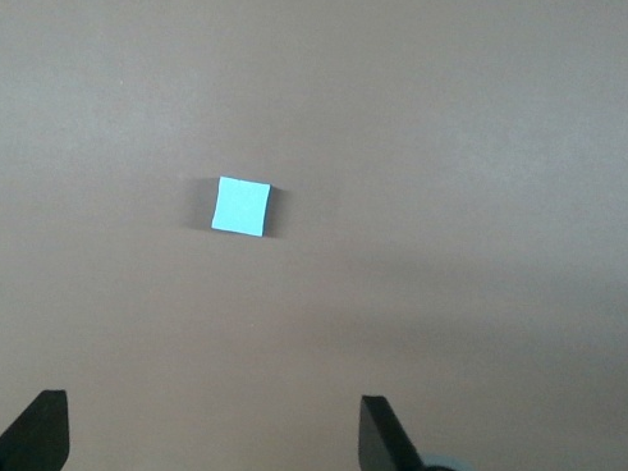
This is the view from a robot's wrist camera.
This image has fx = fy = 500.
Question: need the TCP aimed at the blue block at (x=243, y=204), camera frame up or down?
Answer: up

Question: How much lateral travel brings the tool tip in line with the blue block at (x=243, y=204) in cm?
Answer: 0.7 cm right

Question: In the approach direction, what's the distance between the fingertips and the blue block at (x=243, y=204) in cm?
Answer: ~42.0 cm

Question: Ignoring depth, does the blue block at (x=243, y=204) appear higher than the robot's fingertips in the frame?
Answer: yes

